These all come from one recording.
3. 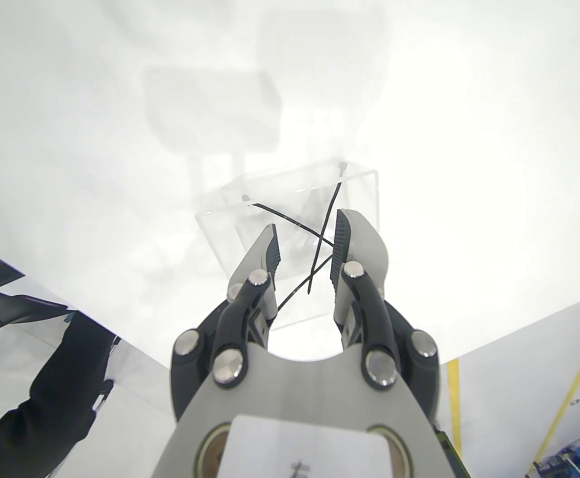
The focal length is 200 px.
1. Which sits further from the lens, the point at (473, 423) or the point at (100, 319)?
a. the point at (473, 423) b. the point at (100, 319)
a.
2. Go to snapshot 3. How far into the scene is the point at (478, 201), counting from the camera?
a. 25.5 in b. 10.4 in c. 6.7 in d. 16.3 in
c.
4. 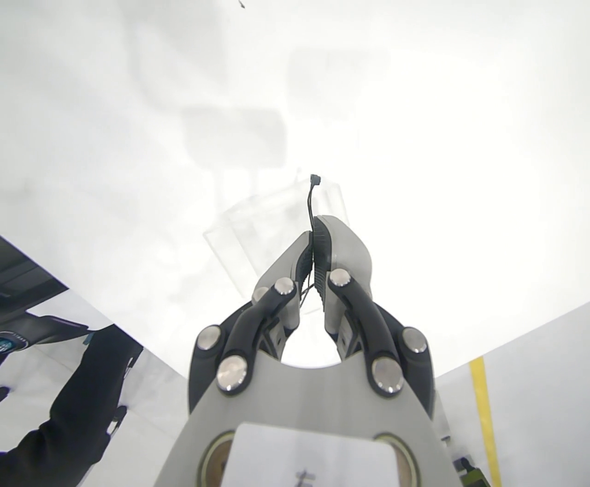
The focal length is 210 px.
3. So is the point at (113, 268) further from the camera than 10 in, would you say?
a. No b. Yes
a.
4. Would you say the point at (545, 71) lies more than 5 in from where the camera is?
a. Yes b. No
a.
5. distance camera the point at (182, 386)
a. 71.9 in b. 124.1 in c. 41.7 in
c.
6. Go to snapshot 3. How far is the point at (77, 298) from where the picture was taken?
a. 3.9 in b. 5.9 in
b.
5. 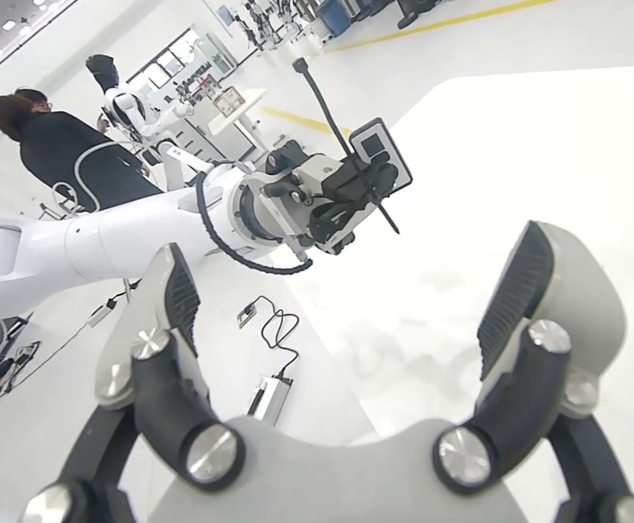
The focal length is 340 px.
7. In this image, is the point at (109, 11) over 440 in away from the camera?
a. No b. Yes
a.
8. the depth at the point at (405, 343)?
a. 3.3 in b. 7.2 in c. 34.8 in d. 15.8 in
d.
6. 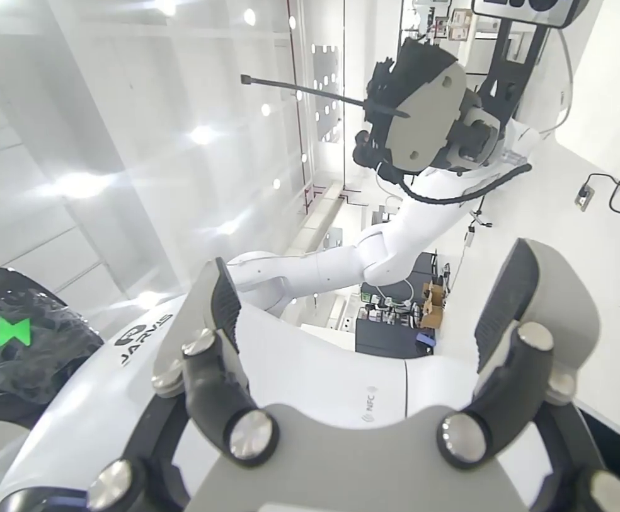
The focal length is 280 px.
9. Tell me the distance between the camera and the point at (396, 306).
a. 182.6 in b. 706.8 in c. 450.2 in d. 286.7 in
a.
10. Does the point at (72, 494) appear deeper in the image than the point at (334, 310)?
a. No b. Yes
a.
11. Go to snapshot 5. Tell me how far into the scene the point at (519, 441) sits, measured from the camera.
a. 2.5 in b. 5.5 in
a.
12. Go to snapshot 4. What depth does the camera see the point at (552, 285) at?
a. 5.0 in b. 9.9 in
b.
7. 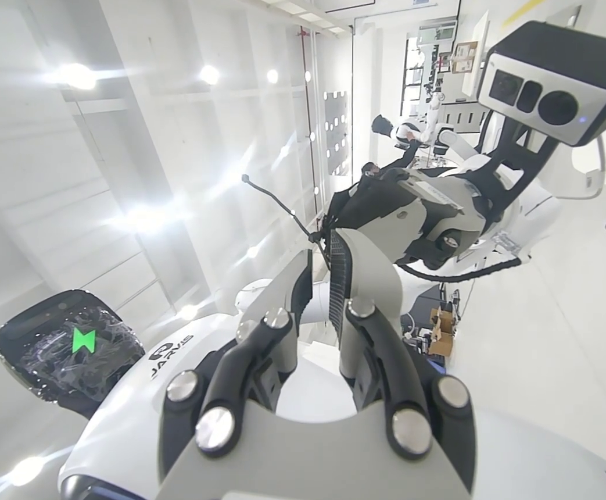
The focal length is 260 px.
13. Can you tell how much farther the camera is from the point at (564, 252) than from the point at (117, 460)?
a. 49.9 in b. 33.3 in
a.
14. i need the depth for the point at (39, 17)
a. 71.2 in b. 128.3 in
b.
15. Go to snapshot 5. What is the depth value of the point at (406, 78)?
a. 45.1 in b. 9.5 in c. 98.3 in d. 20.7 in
c.
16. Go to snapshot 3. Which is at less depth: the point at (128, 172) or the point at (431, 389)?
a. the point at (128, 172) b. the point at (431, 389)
b.
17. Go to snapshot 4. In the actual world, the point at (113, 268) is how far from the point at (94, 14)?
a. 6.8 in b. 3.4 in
a.
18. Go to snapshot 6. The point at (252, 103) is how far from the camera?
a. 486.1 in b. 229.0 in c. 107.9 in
b.
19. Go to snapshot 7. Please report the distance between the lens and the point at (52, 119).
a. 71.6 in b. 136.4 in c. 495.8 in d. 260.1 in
b.
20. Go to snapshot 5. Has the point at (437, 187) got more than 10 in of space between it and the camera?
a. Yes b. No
a.
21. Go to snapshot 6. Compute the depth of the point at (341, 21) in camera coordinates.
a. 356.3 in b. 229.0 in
b.
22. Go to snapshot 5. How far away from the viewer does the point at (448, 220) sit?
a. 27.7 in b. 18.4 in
b.
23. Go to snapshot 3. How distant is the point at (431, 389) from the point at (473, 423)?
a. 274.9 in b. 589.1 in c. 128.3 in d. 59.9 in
c.
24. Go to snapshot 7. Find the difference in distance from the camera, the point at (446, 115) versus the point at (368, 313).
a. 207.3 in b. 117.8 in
b.
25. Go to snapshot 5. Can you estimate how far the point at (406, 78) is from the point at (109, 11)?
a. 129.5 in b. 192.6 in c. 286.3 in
b.
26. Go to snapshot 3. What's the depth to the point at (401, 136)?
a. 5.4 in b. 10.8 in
a.
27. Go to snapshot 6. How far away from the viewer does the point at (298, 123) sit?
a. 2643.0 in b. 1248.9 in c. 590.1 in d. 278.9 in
d.
